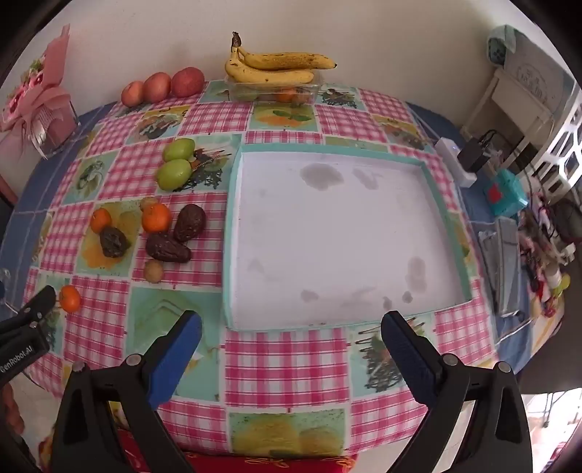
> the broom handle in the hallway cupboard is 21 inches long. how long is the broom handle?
the broom handle is 21 inches long.
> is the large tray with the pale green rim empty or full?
it's empty.
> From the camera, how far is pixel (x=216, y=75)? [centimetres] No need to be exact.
approximately 40 centimeters
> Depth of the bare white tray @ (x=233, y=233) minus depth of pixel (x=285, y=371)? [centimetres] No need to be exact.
approximately 5 centimeters
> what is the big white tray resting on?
the tray is on a patchwork-patterned tablecloth.
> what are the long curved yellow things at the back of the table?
bananas
